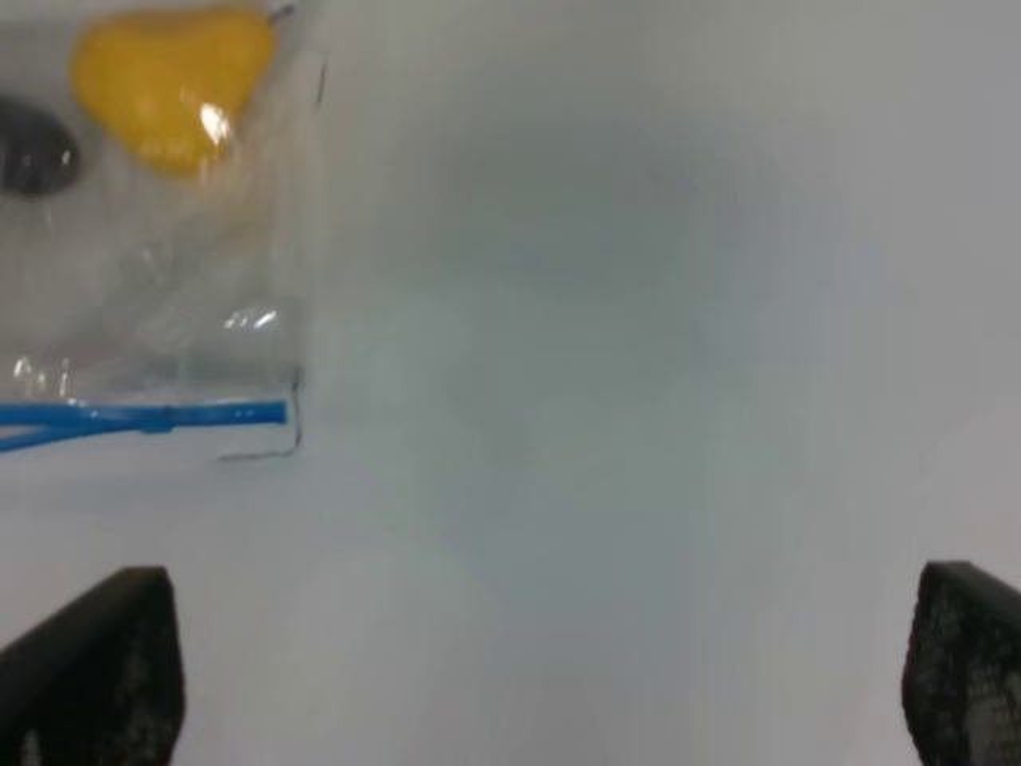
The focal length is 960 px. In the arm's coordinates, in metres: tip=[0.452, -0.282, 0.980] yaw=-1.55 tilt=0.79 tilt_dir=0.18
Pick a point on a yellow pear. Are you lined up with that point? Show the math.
Yellow pear: at (168, 78)
Where the gripper would land if it went straight down: (630, 736)
Gap right in the image ≈ -0.185 m
Gap up in the image ≈ 0.272 m
Image right, in the arm's axes = (cos(yaw), sin(yaw)) = (cos(-1.55), sin(-1.55)) = (0.021, -1.000)
Image up, in the arm's axes = (-sin(yaw), cos(yaw)) = (1.000, 0.021)
Move = gap right × image right + gap up × image up = -0.185 × (0.021, -1.000) + 0.272 × (1.000, 0.021) = (0.268, 0.191) m
New position = tip + move = (0.452, -0.282) + (0.268, 0.191) = (0.720, -0.091) m
Length of the move = √(0.268² + 0.191²) = 0.329 m
Lined up (within 0.02 m)? 0.329 ≥ 0.02, so no
